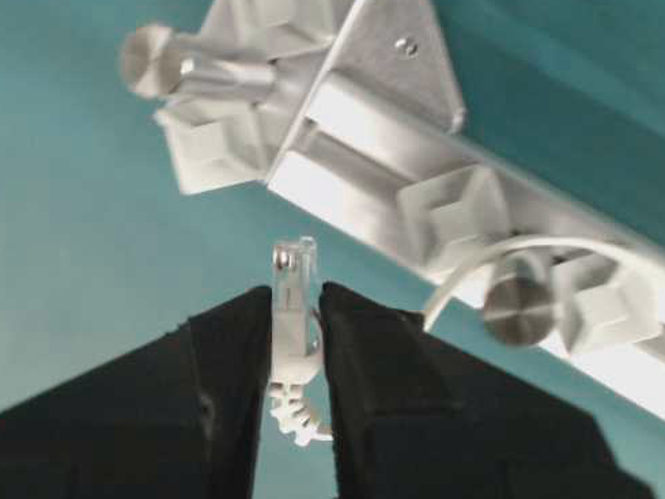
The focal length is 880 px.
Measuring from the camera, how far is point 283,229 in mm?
229

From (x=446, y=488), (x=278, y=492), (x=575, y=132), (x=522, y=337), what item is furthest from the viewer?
(x=278, y=492)

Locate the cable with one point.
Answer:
[460,273]

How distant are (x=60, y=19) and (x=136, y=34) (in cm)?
10.8

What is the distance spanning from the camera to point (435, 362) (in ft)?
0.340

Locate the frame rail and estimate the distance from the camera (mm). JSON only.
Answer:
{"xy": [351, 116], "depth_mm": 191}

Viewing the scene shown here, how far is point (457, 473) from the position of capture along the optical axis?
0.078 meters

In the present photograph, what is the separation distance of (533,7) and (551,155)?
0.034m

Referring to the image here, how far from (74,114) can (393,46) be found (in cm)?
9.7

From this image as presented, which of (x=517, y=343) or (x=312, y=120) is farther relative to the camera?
(x=312, y=120)

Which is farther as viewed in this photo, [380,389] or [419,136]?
[419,136]

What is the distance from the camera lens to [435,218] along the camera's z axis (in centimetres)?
18.3

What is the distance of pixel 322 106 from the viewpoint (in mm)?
192

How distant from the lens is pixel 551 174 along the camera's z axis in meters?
0.211

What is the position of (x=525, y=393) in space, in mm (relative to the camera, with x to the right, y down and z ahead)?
(20, 15, 94)

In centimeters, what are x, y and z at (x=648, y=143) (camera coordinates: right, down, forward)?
(7.2, -2.4, 20.6)

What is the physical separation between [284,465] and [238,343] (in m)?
0.130

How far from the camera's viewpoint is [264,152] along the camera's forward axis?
19.3 centimetres

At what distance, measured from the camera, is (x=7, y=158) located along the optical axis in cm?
24.6
